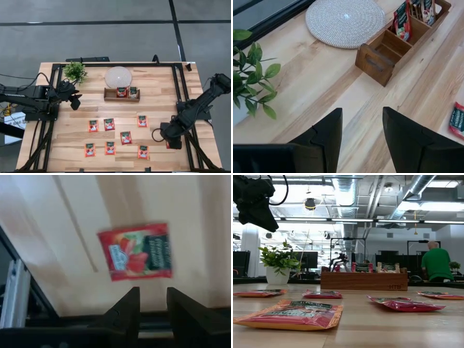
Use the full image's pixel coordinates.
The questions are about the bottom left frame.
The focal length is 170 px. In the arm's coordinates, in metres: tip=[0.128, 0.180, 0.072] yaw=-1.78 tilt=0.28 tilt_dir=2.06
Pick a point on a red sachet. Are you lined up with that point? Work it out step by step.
Red sachet: at (136, 251)
Going straight down, the gripper lands at: (164, 242)
Error right in the picture ≈ -0.030 m
Error up in the picture ≈ -0.013 m
Picture right, in the arm's axes = (cos(yaw), sin(yaw)) = (cos(-1.78), sin(-1.78)) = (-0.208, -0.978)
Picture up, in the arm's axes = (-sin(yaw), cos(yaw)) = (0.978, -0.208)
Move = error right × picture right + error up × picture up = -0.030 × (-0.208, -0.978) + (-0.013) × (0.978, -0.208) = (-0.006, 0.032) m
New position = tip + move = (0.128, 0.180) + (-0.006, 0.032) = (0.122, 0.212) m
Distance to move = √((-0.006)² + 0.032²) = 0.033 m
Lined up (within 0.02 m)? 0.033 ≥ 0.02, so no
